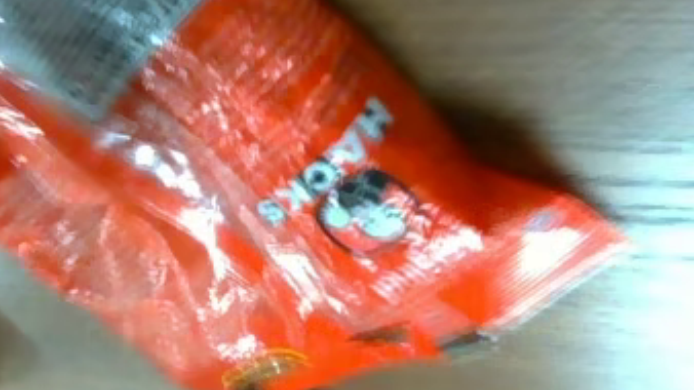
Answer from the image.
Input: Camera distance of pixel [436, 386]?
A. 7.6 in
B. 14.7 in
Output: A
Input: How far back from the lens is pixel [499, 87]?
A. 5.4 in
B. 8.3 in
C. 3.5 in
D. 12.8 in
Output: A
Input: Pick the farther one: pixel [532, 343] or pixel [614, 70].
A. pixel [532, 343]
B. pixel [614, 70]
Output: A
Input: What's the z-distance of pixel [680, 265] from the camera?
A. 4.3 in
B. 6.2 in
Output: B
